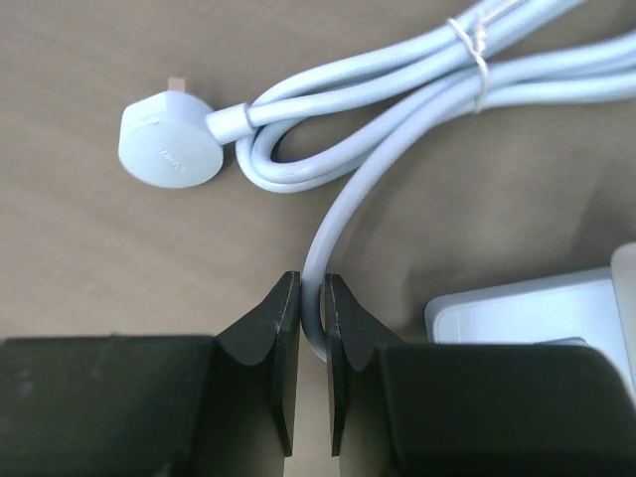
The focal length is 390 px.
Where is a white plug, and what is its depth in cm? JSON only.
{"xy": [169, 149], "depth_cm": 14.2}
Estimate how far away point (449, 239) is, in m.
0.149
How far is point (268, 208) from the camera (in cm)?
15.7
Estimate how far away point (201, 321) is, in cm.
16.1
